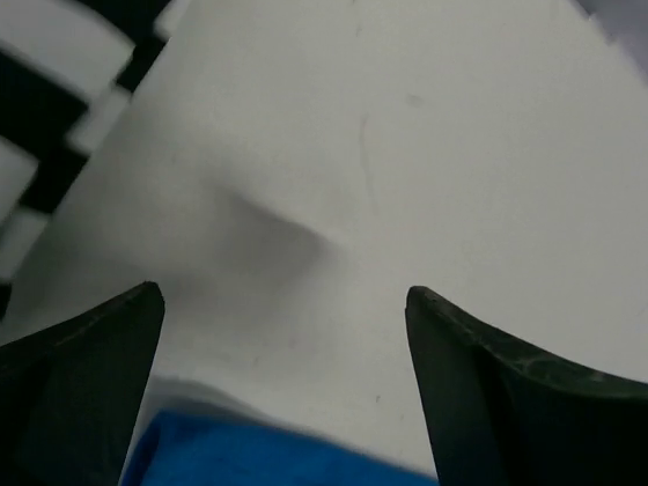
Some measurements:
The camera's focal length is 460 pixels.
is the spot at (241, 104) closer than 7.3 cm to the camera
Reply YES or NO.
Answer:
NO
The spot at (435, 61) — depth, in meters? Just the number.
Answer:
0.190
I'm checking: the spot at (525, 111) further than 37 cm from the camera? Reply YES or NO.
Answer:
NO
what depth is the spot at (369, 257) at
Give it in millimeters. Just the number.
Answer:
193
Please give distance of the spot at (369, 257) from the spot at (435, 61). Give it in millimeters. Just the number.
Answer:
85
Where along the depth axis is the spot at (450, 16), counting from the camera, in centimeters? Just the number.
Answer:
18.9
